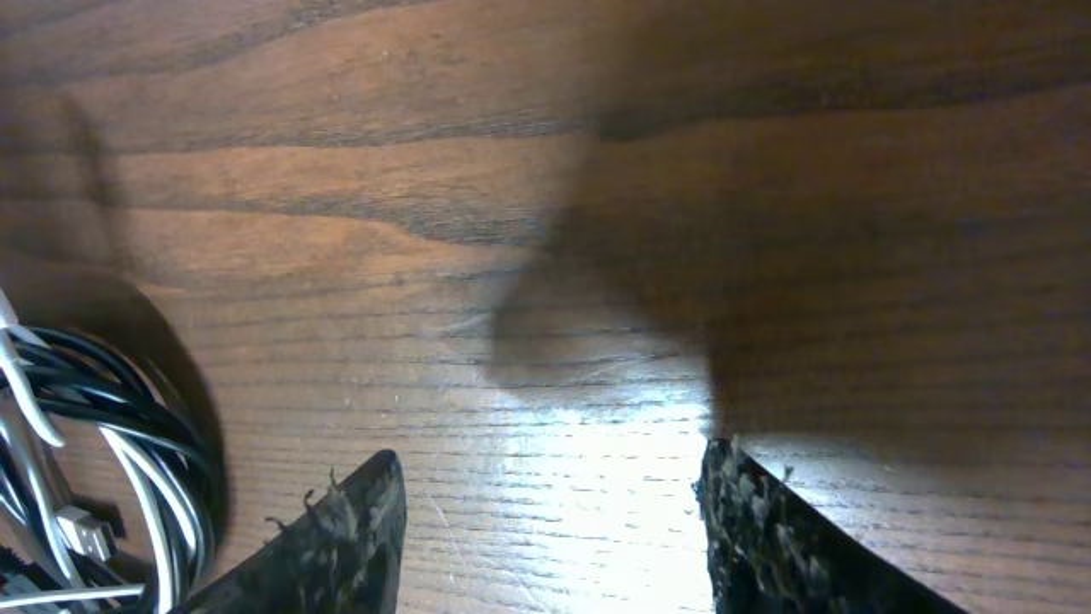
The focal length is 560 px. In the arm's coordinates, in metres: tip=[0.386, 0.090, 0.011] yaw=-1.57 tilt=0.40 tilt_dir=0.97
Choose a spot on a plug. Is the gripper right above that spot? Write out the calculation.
Plug: pixel (89, 534)
Where the gripper would land: (574, 453)
Offset right in the image ≈ -0.162 m
Offset up in the image ≈ -0.058 m
Image right, in the arm's axes = (cos(yaw), sin(yaw)) = (cos(-1.57), sin(-1.57)) = (0.001, -1.000)
Image up, in the arm's axes = (-sin(yaw), cos(yaw)) = (1.000, 0.001)
Move = offset right * image right + offset up * image up = -0.162 * (0.001, -1.000) + (-0.058) * (1.000, 0.001) = (-0.058, 0.162) m
Goal = tip + move = (0.386, 0.090) + (-0.058, 0.162) = (0.328, 0.252) m
Distance to move = sqrt((-0.058)^2 + 0.162^2) = 0.172 m
Lined up (within 0.02 m)? 0.172 >= 0.02, so no
